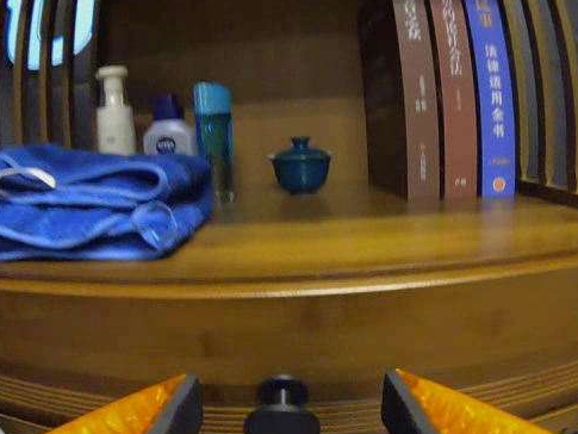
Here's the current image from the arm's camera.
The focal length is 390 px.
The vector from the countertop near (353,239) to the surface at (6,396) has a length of 28.6 cm.
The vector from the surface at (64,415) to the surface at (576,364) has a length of 35.3 cm.
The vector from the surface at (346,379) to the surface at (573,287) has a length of 14.7 cm.
